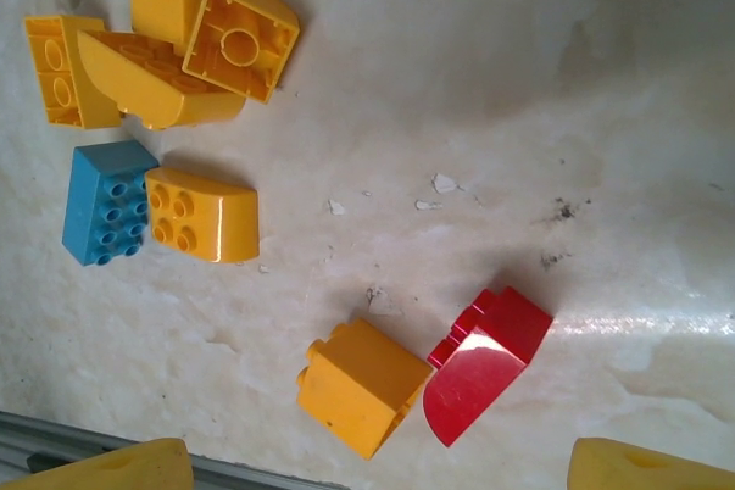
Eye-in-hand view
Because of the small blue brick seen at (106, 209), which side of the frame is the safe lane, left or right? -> right
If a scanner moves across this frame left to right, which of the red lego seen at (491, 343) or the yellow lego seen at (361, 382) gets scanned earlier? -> the yellow lego
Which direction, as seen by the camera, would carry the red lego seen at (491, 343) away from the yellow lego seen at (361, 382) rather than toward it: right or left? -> right
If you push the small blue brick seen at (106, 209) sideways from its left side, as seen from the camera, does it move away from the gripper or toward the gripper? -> toward the gripper
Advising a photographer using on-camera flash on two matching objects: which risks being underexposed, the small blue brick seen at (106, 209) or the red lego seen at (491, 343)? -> the small blue brick
